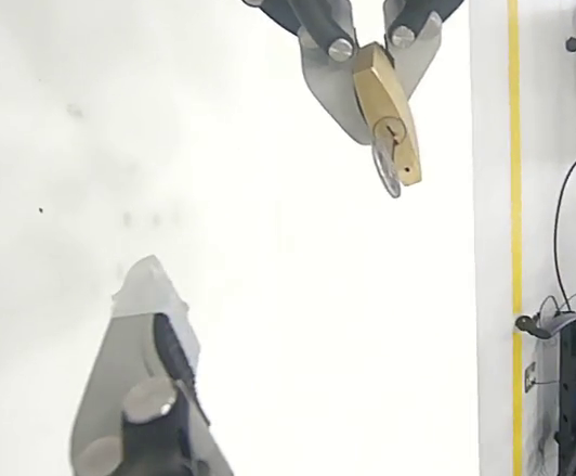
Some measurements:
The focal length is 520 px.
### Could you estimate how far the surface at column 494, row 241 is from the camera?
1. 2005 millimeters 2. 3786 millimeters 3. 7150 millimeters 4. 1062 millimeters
1

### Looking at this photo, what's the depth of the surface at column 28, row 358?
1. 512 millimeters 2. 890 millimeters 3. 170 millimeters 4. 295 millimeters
4

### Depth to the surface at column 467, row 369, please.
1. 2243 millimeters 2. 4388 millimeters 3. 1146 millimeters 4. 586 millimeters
4

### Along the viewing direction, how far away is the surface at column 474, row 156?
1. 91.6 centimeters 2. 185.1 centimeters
2

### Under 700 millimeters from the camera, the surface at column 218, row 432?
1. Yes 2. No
1

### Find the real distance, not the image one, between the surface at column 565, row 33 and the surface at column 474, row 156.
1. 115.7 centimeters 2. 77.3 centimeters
1

